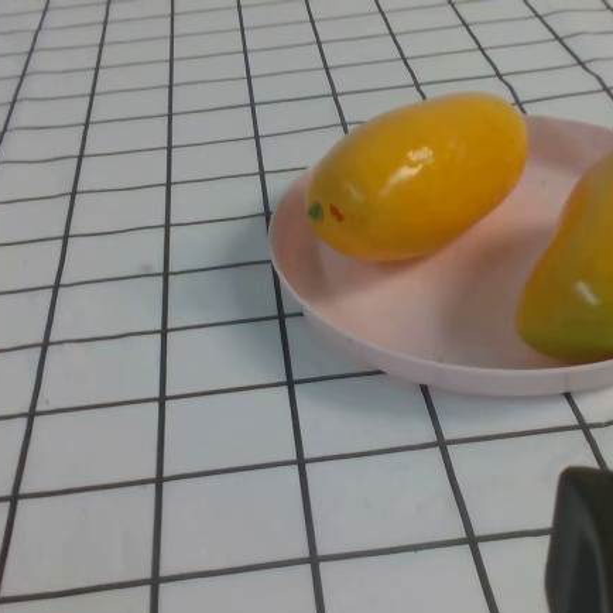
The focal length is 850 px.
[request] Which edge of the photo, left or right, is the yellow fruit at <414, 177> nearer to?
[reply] right
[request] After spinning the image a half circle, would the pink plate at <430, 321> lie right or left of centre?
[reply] left
